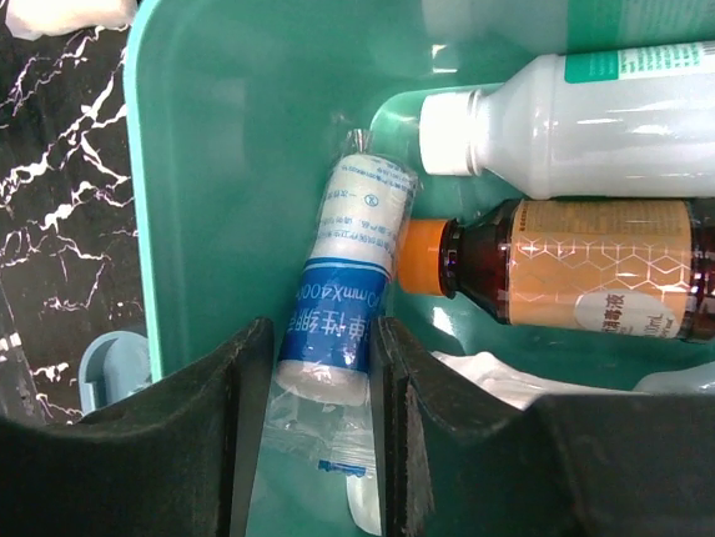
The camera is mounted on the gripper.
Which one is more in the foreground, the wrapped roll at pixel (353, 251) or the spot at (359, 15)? spot at (359, 15)
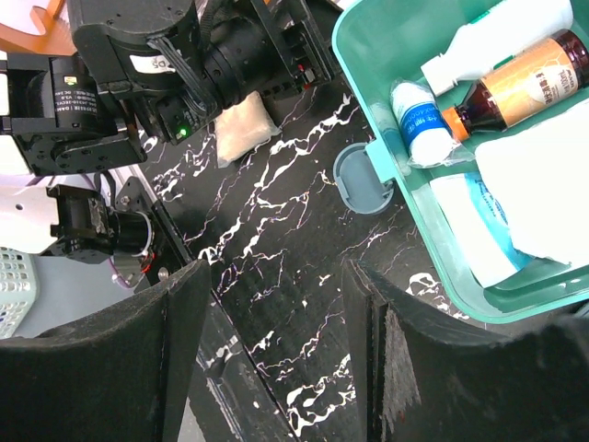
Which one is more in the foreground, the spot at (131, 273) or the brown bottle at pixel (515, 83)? brown bottle at pixel (515, 83)
